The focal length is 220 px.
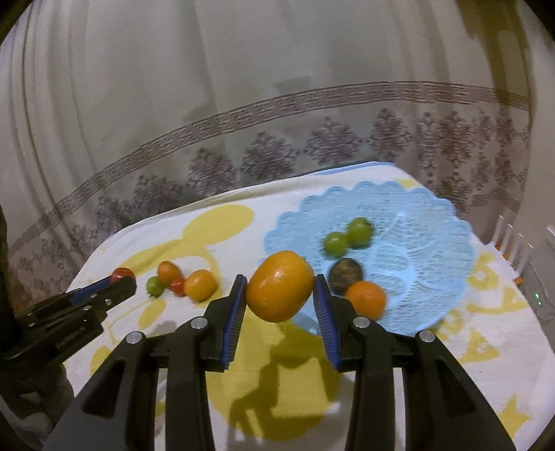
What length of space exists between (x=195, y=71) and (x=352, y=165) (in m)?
0.42

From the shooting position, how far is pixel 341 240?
0.25 m

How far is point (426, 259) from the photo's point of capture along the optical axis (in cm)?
19.8

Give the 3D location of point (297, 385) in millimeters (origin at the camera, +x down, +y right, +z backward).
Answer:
(135, 17, -151)

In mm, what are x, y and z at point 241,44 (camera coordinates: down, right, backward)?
(-387, -77, -354)

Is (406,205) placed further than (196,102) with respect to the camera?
No

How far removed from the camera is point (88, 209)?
478 millimetres

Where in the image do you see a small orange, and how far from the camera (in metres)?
[366, 300], 0.165 metres

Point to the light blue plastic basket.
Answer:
(418, 278)

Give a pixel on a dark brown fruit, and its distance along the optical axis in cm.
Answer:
[345, 275], 20.4 cm

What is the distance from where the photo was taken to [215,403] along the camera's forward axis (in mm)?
149

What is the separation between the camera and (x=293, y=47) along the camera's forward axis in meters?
0.36

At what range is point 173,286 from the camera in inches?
10.66

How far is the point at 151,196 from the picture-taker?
549mm

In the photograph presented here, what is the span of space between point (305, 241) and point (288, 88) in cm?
35.4

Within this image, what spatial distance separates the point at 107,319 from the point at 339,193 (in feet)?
1.33

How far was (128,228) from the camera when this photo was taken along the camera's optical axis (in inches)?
19.60

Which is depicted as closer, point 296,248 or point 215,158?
point 296,248

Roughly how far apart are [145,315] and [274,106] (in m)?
0.47

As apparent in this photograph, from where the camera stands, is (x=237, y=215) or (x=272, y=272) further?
(x=237, y=215)
